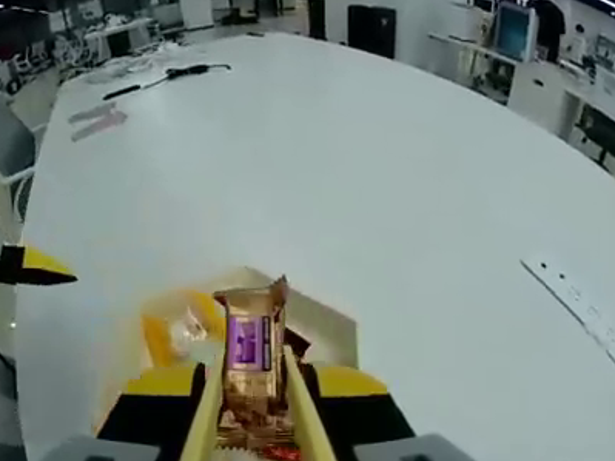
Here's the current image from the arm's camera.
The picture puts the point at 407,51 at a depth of 93.9 inches.
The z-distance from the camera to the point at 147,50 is 48.2 inches.
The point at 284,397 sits 3.9 inches from the camera.
